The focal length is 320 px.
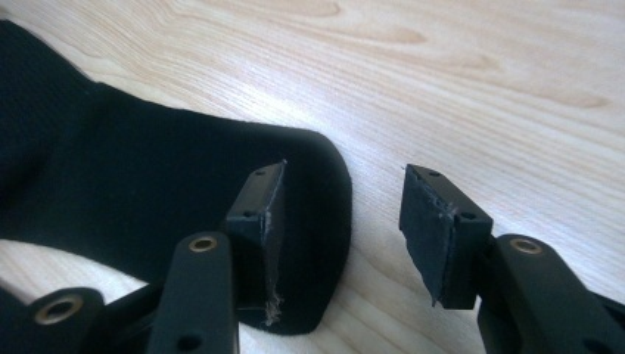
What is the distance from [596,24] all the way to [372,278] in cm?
16.8

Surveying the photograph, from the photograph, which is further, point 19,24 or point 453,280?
point 19,24

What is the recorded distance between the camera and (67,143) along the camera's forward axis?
0.540 feet

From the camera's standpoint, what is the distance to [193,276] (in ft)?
0.197

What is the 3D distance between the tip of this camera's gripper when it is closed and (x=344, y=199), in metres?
0.020

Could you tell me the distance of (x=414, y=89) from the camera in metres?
0.156

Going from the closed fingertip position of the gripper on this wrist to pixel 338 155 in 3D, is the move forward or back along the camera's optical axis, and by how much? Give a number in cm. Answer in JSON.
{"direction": "forward", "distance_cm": 3.1}

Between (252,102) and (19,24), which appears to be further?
(19,24)

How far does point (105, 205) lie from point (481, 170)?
169 millimetres

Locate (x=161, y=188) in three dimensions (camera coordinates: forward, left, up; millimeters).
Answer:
(144, 68, -5)

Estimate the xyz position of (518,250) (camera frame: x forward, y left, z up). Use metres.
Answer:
(0.066, -0.043, -0.015)

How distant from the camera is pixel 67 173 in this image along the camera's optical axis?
158 millimetres

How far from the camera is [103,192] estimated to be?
0.493 ft

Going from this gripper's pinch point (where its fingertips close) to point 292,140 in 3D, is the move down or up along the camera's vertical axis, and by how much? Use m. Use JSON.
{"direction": "up", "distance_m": 0.022}

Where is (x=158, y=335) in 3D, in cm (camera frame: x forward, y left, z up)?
(4.8, 2.3, -2.4)

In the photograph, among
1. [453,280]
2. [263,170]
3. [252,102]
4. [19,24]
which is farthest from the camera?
[19,24]

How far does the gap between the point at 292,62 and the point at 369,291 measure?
0.395 feet

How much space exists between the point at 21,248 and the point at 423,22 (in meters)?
0.228

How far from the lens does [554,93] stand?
14.6 cm

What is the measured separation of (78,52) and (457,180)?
0.747 feet

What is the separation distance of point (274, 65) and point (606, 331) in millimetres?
163

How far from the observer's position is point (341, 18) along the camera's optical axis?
0.592 feet

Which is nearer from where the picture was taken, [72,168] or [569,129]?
[569,129]

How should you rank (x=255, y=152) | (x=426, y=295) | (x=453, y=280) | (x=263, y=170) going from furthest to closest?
1. (x=255, y=152)
2. (x=426, y=295)
3. (x=263, y=170)
4. (x=453, y=280)

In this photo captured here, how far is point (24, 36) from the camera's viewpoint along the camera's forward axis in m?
0.201

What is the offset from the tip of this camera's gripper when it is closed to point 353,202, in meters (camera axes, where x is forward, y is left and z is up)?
(0.024, -0.009, -0.005)

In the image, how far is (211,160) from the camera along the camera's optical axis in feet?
0.474
